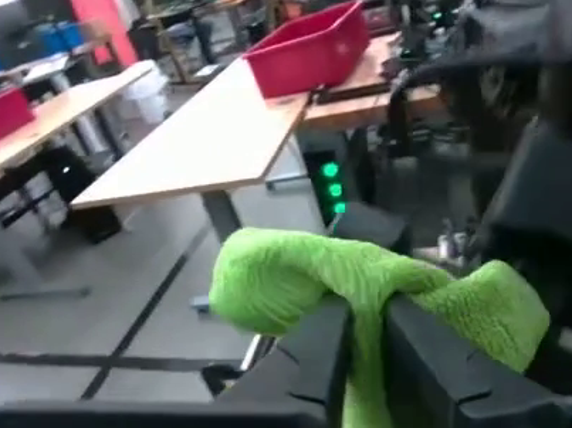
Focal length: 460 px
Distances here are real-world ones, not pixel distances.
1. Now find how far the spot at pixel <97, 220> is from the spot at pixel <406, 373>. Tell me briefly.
Estimated: 3.53 metres.
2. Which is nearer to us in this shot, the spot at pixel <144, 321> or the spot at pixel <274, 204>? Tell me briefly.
The spot at pixel <144, 321>, I think.
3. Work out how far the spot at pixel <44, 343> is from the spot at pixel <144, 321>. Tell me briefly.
Close to 0.56 metres.
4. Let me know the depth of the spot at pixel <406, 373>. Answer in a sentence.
I'd say 0.08 metres.
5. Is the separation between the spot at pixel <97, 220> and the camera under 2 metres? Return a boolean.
False
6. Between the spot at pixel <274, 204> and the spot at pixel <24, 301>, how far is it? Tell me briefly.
Close to 1.65 metres.
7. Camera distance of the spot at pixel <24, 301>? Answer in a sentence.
It's 2.95 metres away.
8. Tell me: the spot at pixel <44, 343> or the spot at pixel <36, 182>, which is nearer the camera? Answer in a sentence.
The spot at pixel <44, 343> is closest.
